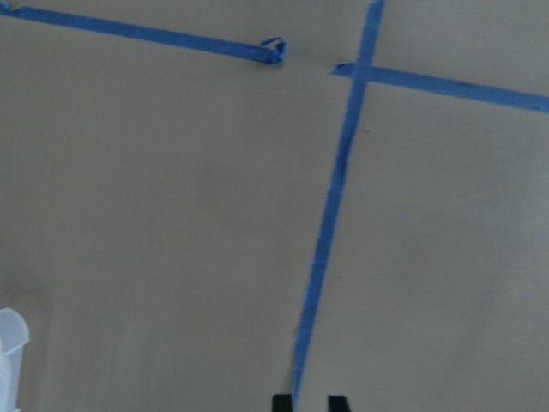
The spot at (354, 164) — depth?
Answer: Relative to the camera, the spot at (354, 164) sits at a depth of 26.7 centimeters.
Find the depth of the spot at (298, 221).
Answer: The spot at (298, 221) has a depth from the camera of 27.3 centimeters.
Tell me the distance from the camera to the spot at (132, 365).
Answer: The picture puts the spot at (132, 365) at a depth of 29.3 centimeters.
